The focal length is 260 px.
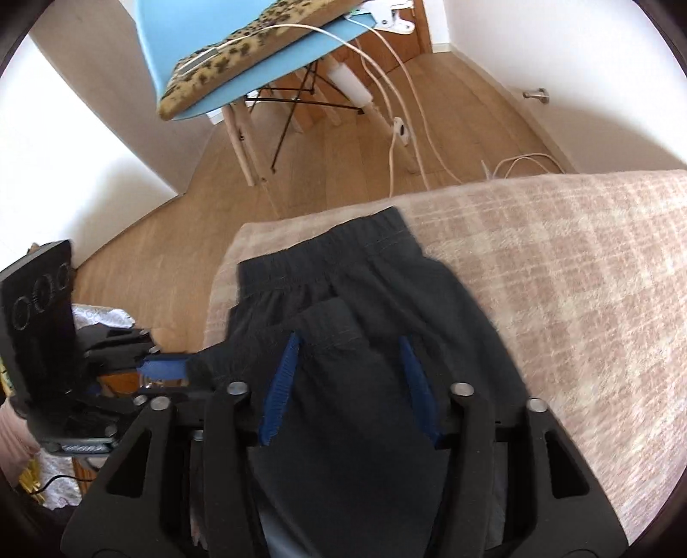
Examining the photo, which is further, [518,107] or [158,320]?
[158,320]

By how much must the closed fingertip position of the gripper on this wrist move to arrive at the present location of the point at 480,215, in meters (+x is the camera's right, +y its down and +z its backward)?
(0.076, -0.068, -0.005)

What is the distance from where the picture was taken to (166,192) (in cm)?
101.6

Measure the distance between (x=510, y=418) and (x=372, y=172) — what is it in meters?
0.683

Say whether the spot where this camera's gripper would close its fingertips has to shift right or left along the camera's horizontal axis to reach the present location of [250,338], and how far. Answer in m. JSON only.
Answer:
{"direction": "left", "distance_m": 0.052}

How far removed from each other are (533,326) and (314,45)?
384mm

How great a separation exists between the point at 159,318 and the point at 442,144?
106.5 centimetres

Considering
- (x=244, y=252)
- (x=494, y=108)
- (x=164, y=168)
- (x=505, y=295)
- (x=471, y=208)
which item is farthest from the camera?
(x=164, y=168)

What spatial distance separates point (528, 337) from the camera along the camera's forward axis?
9.8 cm

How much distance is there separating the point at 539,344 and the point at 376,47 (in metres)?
1.213

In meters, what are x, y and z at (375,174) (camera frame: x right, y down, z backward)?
(0.084, -0.254, -0.666)

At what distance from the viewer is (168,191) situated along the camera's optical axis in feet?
3.338

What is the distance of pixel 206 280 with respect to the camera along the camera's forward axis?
76.6cm

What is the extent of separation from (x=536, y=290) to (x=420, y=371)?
0.244ft

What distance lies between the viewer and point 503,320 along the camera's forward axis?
10.6 centimetres

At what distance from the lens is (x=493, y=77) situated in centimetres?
64.0

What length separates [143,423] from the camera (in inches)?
1.97

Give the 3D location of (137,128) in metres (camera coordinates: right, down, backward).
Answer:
(-0.866, -0.597, -0.736)

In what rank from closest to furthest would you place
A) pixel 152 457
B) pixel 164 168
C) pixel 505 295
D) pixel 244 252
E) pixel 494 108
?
pixel 152 457 < pixel 505 295 < pixel 244 252 < pixel 494 108 < pixel 164 168

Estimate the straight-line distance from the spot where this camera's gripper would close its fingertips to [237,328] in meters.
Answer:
0.064

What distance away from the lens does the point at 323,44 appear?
26.0cm

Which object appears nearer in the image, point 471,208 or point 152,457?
point 152,457

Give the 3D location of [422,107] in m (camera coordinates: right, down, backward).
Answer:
(0.254, -0.531, -0.717)

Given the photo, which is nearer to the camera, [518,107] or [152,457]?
[152,457]

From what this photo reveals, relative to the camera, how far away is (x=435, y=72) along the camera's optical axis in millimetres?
799

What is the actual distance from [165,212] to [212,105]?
1044mm

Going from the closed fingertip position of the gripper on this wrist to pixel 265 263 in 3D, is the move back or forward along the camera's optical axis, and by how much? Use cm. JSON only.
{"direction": "forward", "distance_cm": 3.4}
